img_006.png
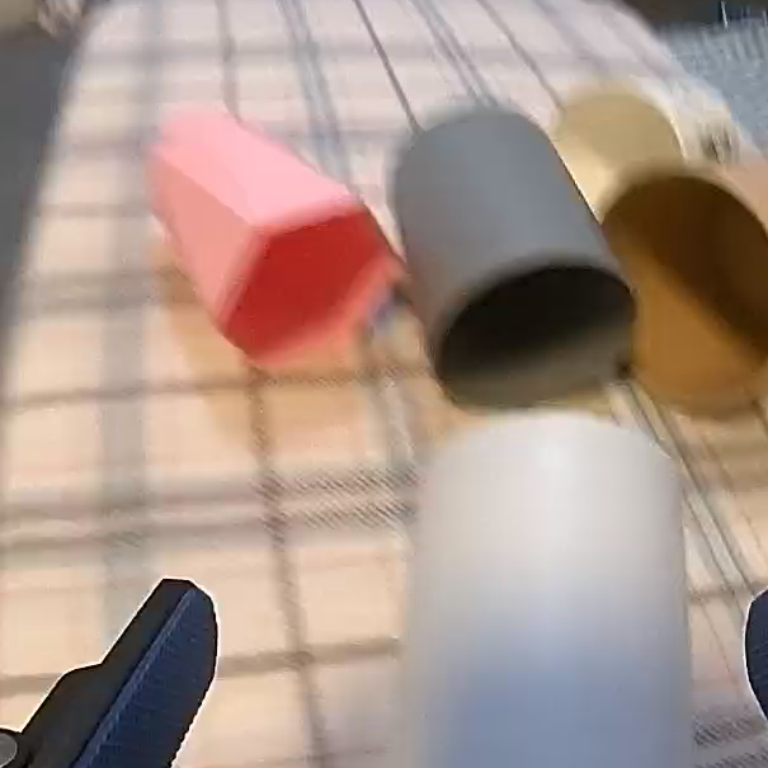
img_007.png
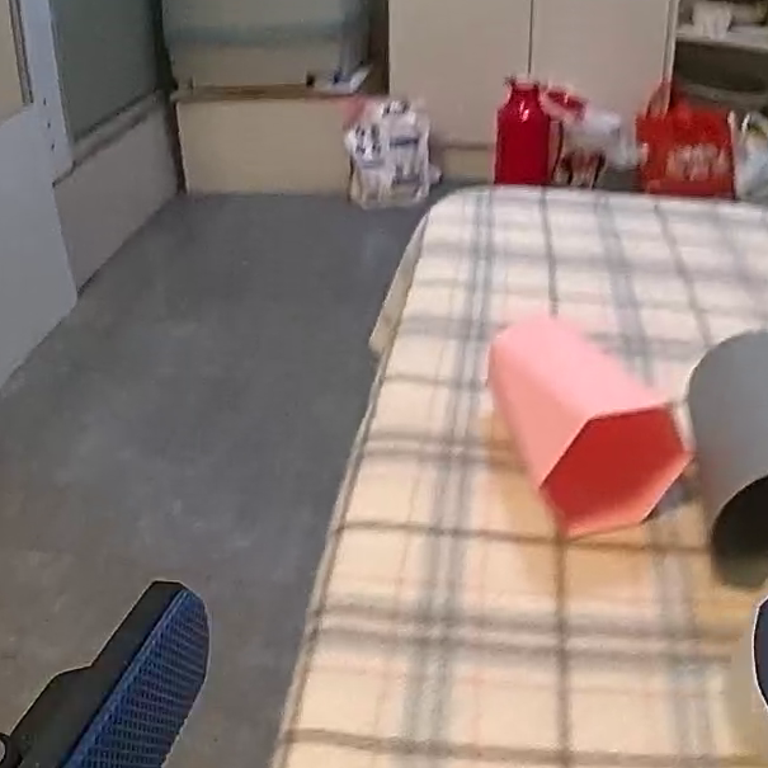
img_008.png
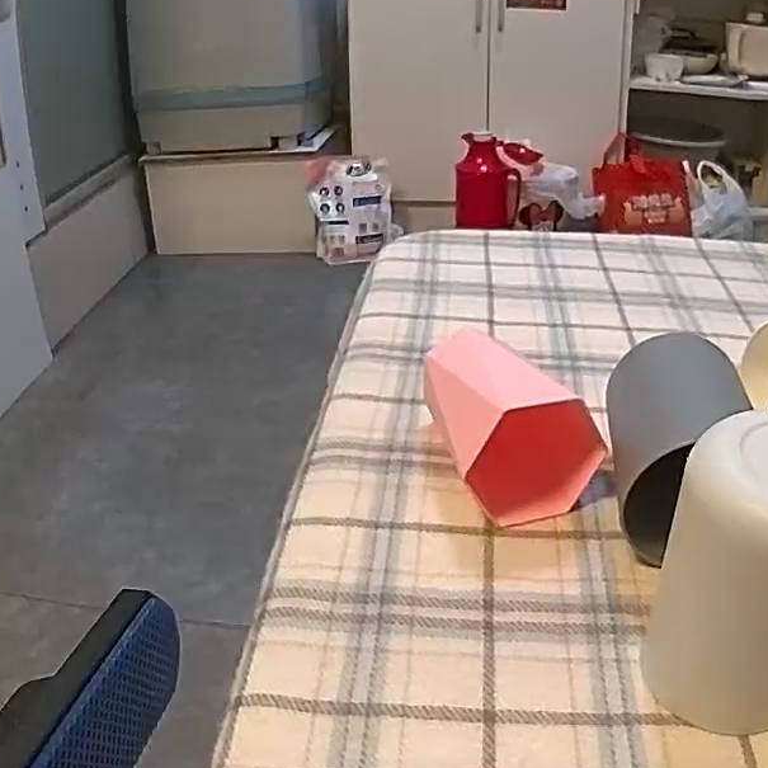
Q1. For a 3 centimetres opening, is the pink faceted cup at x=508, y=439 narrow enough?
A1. no

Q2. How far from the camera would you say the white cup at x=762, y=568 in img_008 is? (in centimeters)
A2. Looks like 21.6 centimetres.

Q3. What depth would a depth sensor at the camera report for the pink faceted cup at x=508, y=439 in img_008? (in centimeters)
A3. Looks like 32.9 centimetres.

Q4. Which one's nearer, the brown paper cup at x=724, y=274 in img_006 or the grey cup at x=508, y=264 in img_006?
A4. That would be the grey cup.

